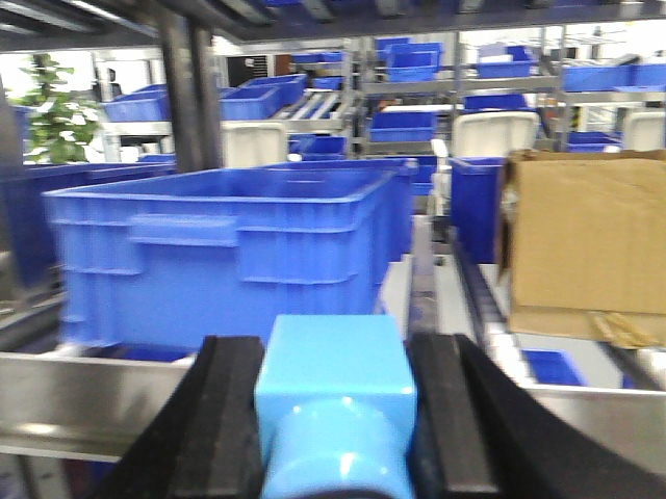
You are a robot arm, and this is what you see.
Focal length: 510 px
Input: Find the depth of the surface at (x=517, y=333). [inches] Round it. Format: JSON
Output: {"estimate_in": 23}
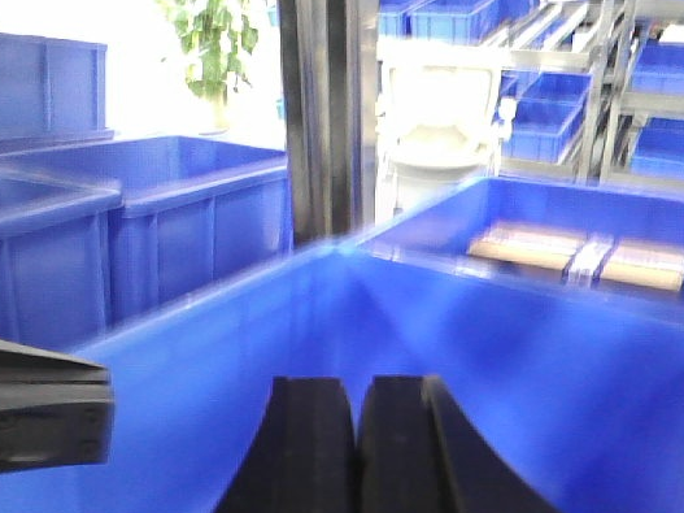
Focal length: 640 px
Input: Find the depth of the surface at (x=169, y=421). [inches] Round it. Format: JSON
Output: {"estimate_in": 16}
